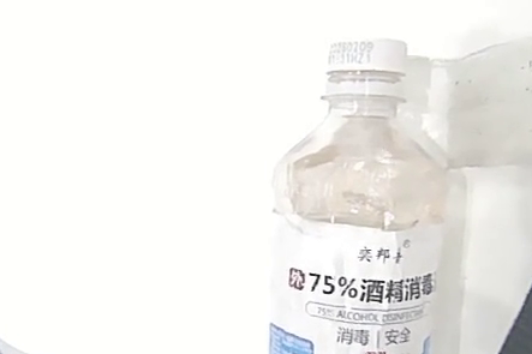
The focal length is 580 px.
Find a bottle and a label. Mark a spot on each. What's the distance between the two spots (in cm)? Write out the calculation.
Bottle: at (359, 191), depth ≈ 19.7 cm
Label: at (354, 297), depth ≈ 20.2 cm
Offset across the image ≈ 3.6 cm
Depth offset = 20.2 - 19.7 = 0.5 cm
Distance = √(offset across the image² + depth offset²) = √(3.6² + 0.5²) = 3.6 cm
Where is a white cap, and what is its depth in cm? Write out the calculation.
Position in the image: (348, 54)
Edge pixels: (330, 53), (406, 58)
Span in pixels = √((406 - 330)² + (58 - 53)²) = 76 px
Physical span ≈ 2.6 cm
Distance from the camera = focal length × physical span / span in pixels = 580 × 2.6 / 76 = 19.8 cm
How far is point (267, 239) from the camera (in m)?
0.278
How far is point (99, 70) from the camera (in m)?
0.299
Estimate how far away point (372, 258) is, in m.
0.198
